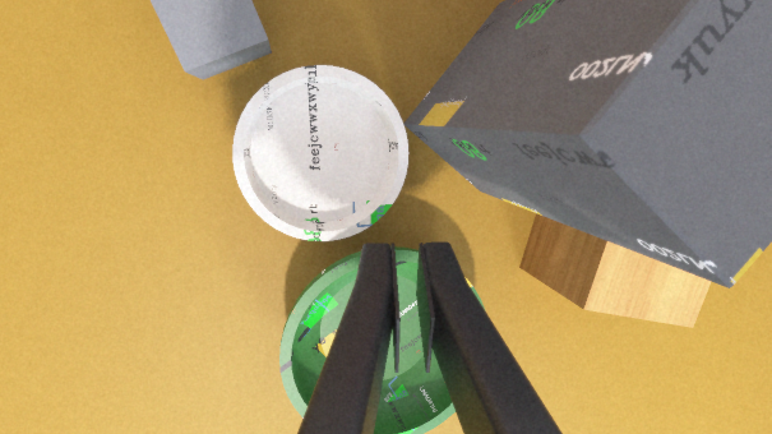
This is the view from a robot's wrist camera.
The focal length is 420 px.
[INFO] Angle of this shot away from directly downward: 19 deg
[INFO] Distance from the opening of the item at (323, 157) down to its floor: 0.4 inches
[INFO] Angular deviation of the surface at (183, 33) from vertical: 90 deg
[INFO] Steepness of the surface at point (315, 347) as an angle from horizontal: 34 deg
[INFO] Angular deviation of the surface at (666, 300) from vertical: 90 deg
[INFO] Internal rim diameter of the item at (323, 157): 2.3 inches
